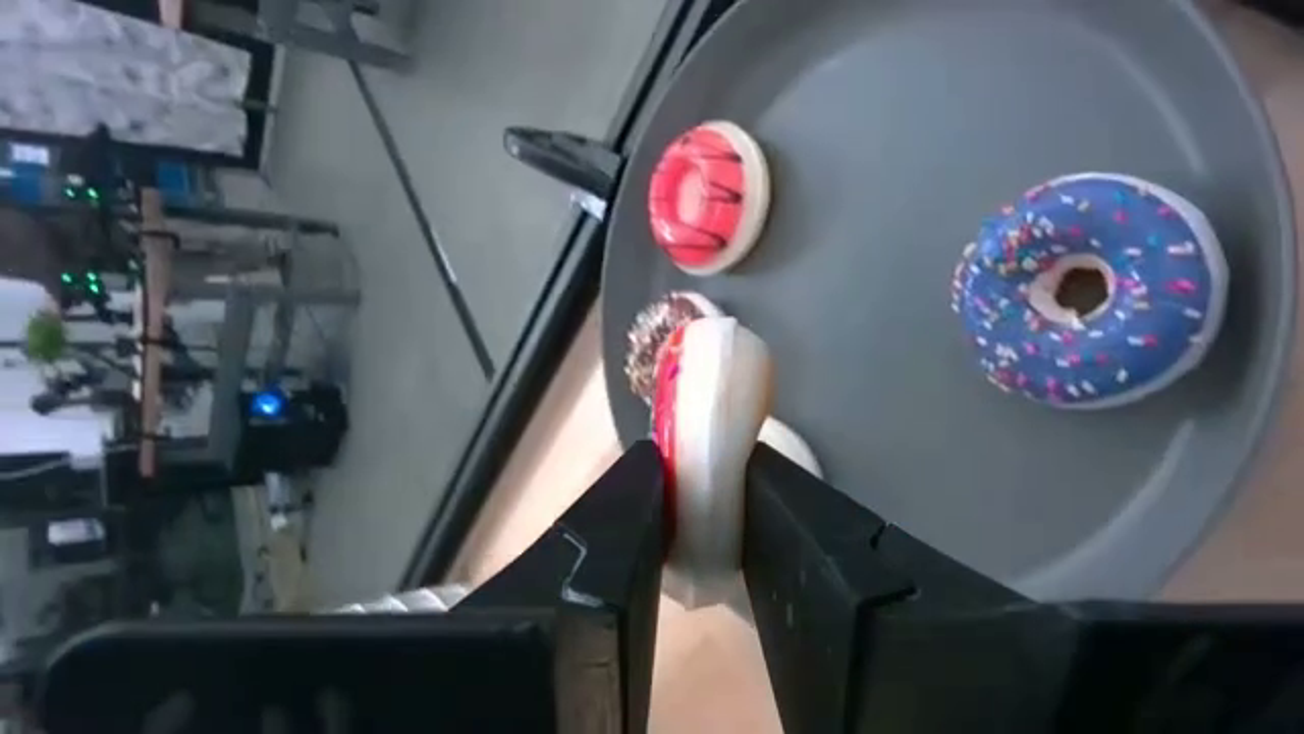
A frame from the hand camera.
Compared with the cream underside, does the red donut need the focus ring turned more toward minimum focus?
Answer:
No.
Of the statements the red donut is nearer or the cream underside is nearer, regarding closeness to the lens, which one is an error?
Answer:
The red donut is nearer.
